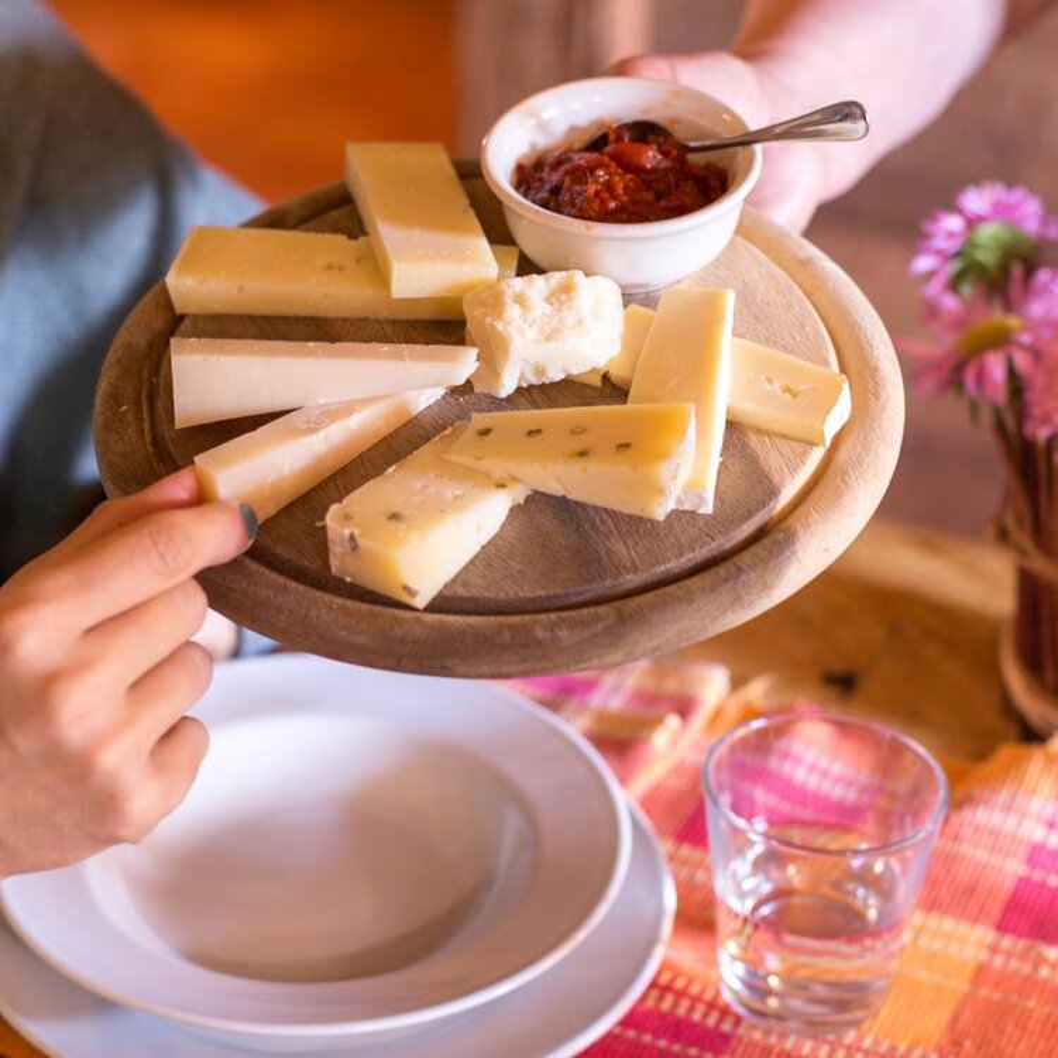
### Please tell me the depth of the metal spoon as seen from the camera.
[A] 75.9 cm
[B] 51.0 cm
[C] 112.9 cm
A

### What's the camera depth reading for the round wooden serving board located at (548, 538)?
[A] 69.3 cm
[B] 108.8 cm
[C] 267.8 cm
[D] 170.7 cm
A

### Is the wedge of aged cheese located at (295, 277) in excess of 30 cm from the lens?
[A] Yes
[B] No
A

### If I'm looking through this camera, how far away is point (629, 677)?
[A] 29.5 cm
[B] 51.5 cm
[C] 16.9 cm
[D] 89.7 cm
D

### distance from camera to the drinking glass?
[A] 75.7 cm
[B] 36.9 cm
A

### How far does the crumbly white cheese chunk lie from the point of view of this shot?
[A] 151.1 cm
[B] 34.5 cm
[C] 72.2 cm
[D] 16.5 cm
C

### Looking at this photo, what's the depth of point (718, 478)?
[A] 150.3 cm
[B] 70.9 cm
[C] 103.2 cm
B

